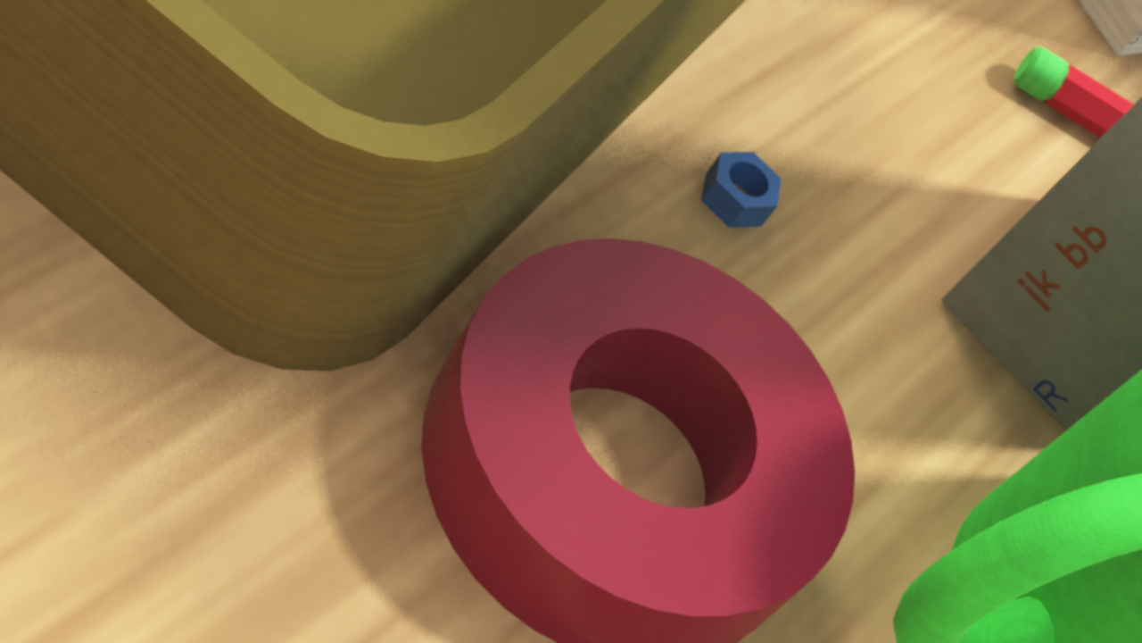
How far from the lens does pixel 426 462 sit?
260 mm

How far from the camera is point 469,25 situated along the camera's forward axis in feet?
1.031

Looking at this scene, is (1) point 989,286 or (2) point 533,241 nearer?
(2) point 533,241

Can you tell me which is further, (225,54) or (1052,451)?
(1052,451)

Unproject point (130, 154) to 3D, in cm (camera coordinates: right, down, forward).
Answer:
(-6.3, -2.4, 24.1)

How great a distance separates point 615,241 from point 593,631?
0.066 m

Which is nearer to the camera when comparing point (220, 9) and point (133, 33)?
point (133, 33)

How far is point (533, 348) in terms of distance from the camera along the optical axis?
257 millimetres

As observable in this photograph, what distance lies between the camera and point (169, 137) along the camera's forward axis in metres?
0.233

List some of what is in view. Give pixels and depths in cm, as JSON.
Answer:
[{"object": "nut", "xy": [748, 180], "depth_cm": 32.0}]

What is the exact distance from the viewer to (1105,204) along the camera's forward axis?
0.292 meters

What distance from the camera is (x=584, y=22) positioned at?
0.249 metres

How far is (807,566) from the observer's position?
255 mm

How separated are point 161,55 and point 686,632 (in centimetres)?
11.1

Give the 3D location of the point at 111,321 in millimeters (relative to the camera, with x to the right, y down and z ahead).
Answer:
(-70, 0, 254)

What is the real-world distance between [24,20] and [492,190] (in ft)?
0.229

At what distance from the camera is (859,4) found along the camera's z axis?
0.369 m

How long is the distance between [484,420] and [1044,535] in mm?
81
